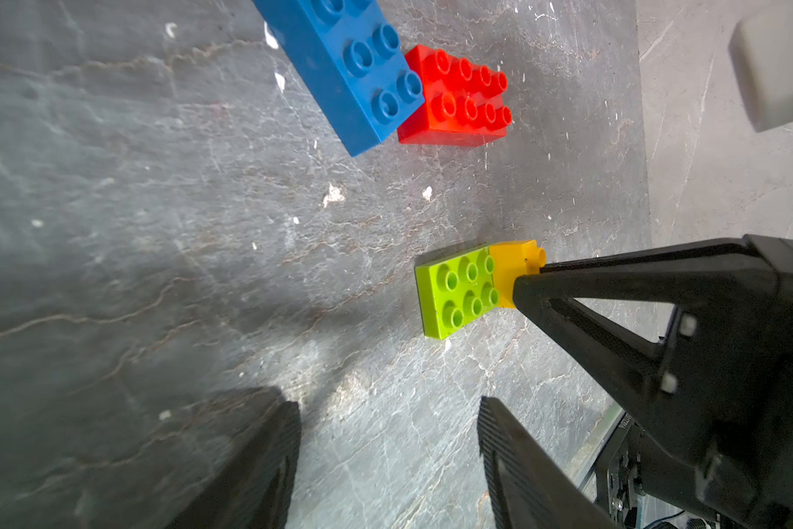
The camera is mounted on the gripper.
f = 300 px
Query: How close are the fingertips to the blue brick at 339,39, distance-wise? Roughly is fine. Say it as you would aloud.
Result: twelve centimetres
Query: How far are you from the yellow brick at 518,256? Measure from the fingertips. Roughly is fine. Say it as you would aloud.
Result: nine centimetres
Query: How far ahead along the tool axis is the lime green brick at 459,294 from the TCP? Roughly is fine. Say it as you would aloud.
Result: five centimetres
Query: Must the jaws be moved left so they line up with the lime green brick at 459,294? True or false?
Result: false
